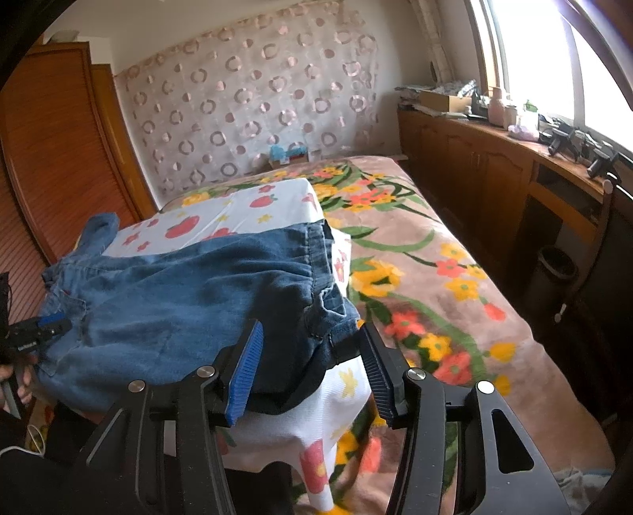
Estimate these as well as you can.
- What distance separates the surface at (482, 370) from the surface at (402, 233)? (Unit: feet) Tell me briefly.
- About 1.5 feet.
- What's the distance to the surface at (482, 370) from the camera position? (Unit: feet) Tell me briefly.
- Close to 1.1 feet.
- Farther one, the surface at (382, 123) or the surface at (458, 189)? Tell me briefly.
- The surface at (382, 123), I'd say.
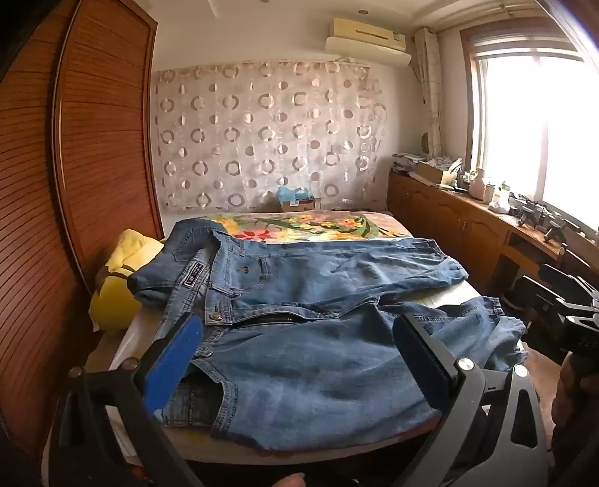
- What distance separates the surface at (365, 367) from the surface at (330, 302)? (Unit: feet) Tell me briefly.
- About 0.4 feet.
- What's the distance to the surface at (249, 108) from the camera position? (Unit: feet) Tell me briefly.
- Close to 5.7 feet.
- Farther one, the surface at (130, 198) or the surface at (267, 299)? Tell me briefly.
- The surface at (130, 198), I'd say.
